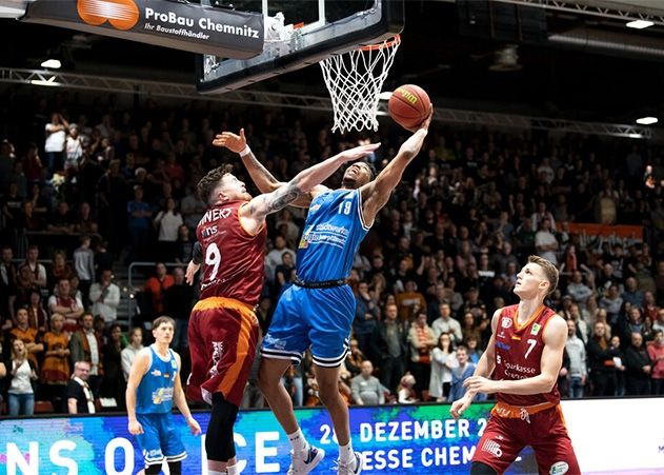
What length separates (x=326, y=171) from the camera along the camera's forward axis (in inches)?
261

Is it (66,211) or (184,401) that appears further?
(66,211)

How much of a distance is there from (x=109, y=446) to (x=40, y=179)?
781cm

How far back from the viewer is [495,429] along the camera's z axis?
7.34 metres

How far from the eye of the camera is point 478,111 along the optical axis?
26.5m

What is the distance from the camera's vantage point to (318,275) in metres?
7.10

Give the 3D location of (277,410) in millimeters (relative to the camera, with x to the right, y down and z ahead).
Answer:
(-367, 1158, 7203)

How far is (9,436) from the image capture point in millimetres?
10547

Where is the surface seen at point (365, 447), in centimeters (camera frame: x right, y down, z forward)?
(39, 240, 1230)

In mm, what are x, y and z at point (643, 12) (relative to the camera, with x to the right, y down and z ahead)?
(4984, -3603, 17172)

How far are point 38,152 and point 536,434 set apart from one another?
1326 cm

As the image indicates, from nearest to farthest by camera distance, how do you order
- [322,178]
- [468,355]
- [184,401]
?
[322,178] → [184,401] → [468,355]

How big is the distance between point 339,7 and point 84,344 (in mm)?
7158

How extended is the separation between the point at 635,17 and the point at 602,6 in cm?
119

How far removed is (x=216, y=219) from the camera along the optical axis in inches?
278

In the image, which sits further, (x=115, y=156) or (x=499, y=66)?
(x=499, y=66)

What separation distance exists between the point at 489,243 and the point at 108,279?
25.6 feet

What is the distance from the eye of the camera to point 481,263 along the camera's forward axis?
64.5 feet

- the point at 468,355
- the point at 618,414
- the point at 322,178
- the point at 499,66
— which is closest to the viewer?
the point at 322,178

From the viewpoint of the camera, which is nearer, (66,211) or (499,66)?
(66,211)

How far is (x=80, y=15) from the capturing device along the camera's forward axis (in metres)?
7.58

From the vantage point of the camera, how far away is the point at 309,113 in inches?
923

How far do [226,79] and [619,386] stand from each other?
11.0 meters
